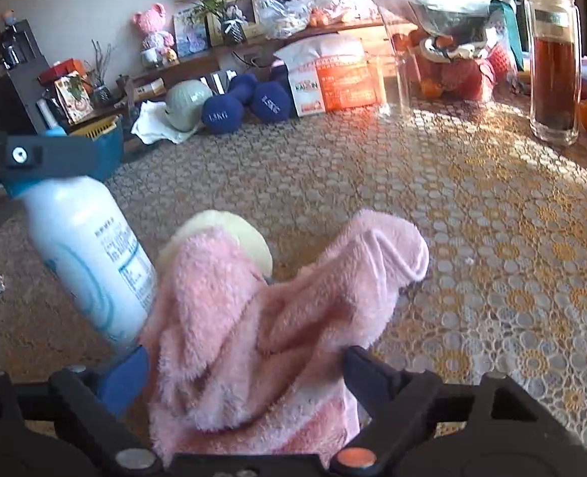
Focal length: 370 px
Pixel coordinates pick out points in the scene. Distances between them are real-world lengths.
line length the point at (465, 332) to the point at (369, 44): 61.2 inches
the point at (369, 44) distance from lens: 56.8 inches
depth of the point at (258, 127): 20.7 inches
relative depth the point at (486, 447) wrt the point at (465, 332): -5.5 inches
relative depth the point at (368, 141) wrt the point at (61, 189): 10.7 inches
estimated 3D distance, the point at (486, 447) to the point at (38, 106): 107.1 inches
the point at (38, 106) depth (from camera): 77.1 inches
